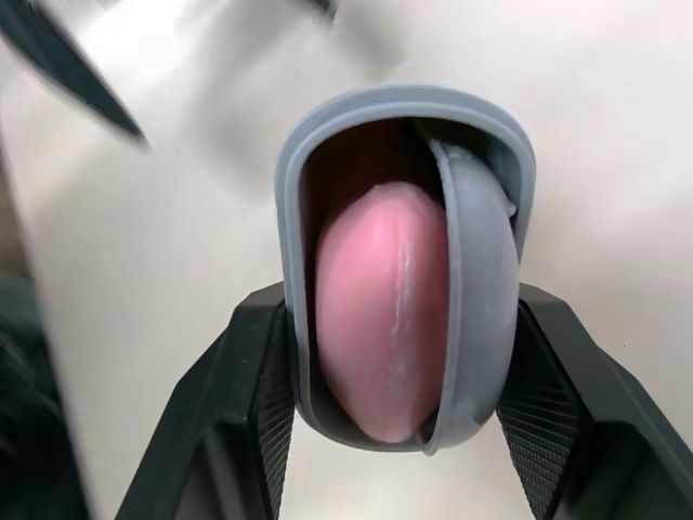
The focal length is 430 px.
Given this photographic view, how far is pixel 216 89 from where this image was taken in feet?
0.660

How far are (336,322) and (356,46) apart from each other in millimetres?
146

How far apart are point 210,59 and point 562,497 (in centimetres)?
22.2

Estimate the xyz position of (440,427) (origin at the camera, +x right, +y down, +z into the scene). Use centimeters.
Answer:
(1.4, 2.6, 6.5)

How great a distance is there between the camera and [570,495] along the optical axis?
0.061m

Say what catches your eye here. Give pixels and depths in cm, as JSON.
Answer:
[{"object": "pink soap bar", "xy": [373, 315], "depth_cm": 6.0}]

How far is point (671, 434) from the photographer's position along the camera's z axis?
57 millimetres

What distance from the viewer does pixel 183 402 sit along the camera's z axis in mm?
61

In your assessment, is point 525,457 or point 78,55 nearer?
point 525,457

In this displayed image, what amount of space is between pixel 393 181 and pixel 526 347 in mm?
34

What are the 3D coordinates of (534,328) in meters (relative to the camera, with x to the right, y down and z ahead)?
(0.029, 0.011, 0.066)

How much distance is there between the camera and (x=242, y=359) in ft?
0.203

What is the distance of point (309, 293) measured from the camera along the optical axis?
0.233 ft

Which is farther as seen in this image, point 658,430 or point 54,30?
point 54,30

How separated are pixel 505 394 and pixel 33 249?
0.261 m

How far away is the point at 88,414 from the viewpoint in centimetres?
19.3

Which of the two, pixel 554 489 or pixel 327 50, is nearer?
pixel 554 489

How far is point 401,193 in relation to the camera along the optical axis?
0.063m
